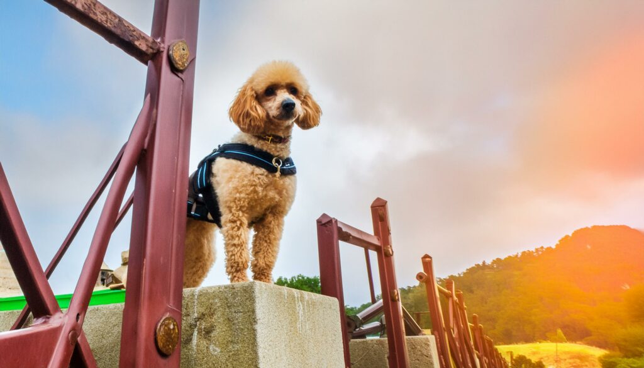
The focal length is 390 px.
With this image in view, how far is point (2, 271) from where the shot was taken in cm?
330

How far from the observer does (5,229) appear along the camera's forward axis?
547 mm

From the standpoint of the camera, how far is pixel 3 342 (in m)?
0.49

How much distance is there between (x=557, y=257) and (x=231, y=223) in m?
8.44

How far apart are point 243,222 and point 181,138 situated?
0.83 m

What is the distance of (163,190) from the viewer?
76 cm

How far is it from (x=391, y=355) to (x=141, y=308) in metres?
2.17

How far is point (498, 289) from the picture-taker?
7895 millimetres

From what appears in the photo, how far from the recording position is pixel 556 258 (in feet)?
26.4

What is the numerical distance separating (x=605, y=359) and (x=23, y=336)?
8.57 m

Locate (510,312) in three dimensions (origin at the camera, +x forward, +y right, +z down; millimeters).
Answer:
(7691, 3703, 2522)

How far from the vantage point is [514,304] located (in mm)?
7641

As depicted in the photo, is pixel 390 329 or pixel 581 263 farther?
pixel 581 263

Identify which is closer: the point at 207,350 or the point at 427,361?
the point at 207,350

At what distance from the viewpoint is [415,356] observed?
3.37 metres

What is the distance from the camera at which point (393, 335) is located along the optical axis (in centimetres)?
255

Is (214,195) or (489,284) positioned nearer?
(214,195)

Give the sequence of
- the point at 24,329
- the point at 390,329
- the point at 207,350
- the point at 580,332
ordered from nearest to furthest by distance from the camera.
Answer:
the point at 24,329, the point at 207,350, the point at 390,329, the point at 580,332

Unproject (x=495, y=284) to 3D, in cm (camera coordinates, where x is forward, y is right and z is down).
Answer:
(798, 353, 204)

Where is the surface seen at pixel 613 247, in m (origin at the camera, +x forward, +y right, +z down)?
(7.79, 5.81, 1.27)

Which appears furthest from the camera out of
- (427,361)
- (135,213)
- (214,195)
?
(427,361)

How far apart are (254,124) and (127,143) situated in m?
1.07

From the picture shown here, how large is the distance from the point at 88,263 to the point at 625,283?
8.89 meters
